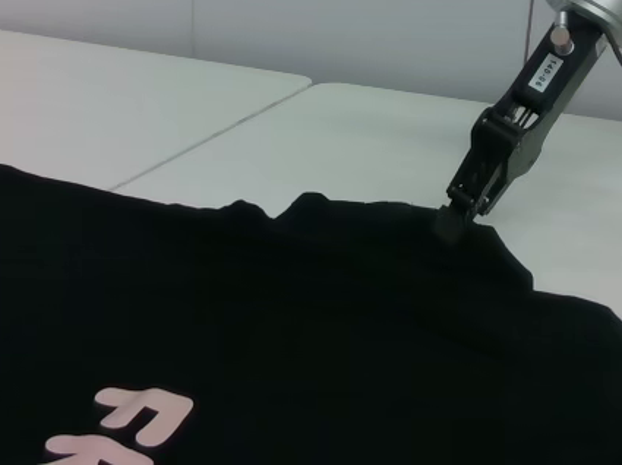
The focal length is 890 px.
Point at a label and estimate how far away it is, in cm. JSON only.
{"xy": [549, 66], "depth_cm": 48.5}
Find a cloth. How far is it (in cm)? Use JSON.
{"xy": [40, 319], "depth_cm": 44.7}
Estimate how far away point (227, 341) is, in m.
0.429
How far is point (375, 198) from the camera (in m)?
0.620
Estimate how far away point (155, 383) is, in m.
0.396
